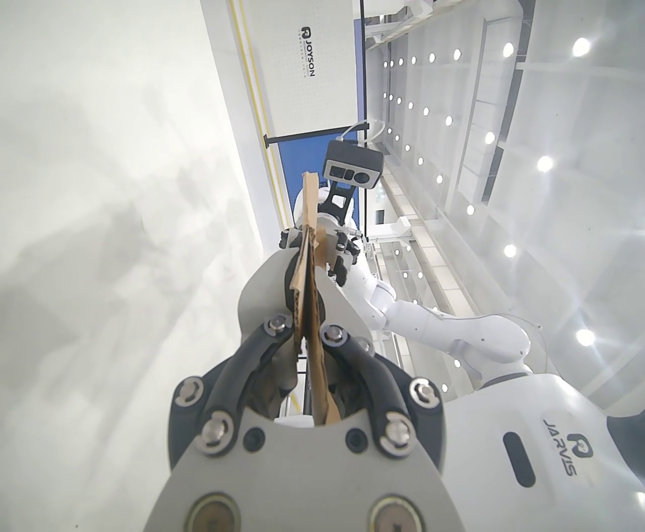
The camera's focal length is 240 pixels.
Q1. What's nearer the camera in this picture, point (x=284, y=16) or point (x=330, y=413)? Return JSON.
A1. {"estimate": "point (x=330, y=413)"}

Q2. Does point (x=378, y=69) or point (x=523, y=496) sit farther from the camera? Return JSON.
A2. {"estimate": "point (x=378, y=69)"}

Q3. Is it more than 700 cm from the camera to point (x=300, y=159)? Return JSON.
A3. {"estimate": false}

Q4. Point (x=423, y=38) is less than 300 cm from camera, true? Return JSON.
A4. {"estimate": false}

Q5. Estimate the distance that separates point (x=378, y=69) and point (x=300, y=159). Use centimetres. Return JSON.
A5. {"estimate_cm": 539}

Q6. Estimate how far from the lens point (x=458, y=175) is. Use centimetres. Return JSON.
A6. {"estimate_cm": 517}

